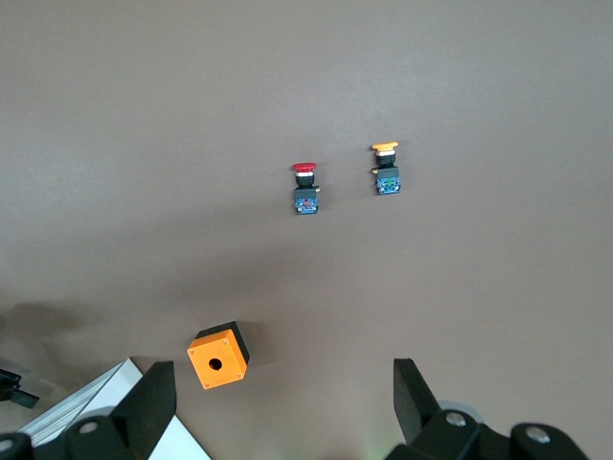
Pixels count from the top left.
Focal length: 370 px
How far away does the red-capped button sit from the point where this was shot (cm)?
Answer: The distance from the camera to the red-capped button is 56.8 centimetres.
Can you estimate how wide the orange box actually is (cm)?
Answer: The real-world width of the orange box is close to 8.9 centimetres.
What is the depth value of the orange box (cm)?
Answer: The range from the camera to the orange box is 59.6 centimetres.
